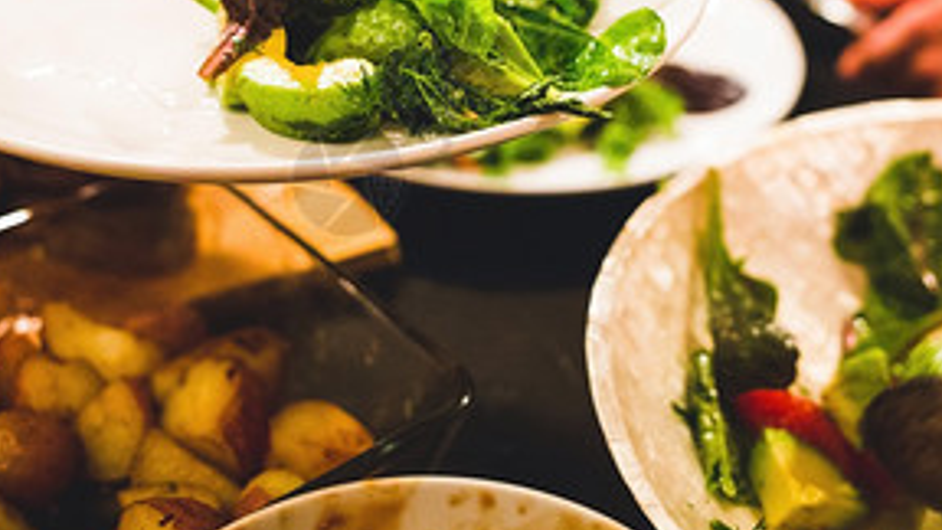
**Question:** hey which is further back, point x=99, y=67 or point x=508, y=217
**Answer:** point x=508, y=217

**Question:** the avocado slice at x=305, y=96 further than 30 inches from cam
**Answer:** no

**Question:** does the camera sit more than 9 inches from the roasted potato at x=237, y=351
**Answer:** yes

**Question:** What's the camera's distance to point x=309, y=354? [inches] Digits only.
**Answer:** 20.4

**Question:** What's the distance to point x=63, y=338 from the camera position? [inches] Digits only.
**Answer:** 19.9

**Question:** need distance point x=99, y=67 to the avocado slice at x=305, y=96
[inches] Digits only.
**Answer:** 3.1

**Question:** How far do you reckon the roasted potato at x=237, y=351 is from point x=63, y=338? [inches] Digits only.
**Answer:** 2.1

